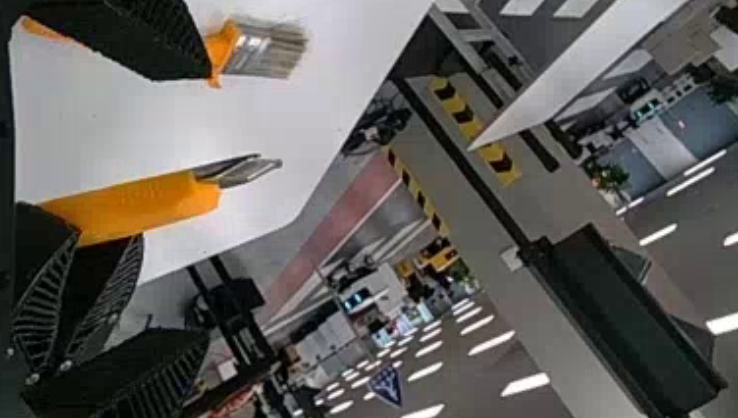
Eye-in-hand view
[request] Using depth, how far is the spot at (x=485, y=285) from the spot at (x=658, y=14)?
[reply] roughly 6.2 feet
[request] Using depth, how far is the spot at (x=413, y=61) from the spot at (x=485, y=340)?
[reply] roughly 22.8 feet
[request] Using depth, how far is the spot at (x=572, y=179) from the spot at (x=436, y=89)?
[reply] roughly 3.4 feet
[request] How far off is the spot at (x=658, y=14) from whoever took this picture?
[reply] Roughly 3.9 feet from the viewpoint.
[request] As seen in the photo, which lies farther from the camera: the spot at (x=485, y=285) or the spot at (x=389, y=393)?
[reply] That's the spot at (x=389, y=393).
